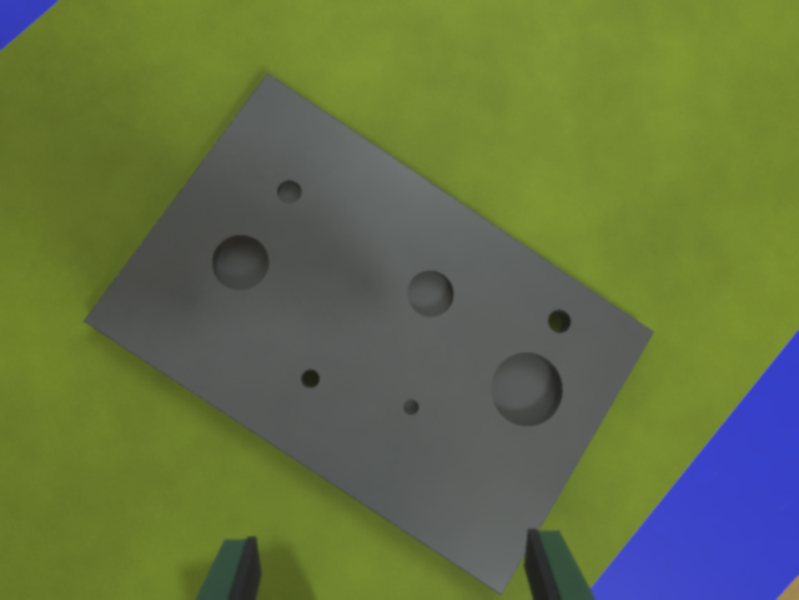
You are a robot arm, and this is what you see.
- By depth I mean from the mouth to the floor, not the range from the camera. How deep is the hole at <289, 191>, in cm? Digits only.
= 0.4
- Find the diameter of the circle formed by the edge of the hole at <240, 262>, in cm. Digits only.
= 2.1
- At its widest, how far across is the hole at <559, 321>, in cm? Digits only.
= 0.9
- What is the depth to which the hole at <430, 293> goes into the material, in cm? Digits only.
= 0.6
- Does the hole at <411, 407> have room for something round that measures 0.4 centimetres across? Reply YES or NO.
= YES
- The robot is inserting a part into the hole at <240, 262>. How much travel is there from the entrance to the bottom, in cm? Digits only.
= 0.8
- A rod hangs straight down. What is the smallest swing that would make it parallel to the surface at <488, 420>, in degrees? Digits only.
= 90
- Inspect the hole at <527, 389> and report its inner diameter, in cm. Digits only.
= 2.8
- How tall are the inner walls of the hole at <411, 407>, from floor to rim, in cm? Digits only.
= 0.4
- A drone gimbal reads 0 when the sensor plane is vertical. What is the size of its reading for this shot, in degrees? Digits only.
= 82
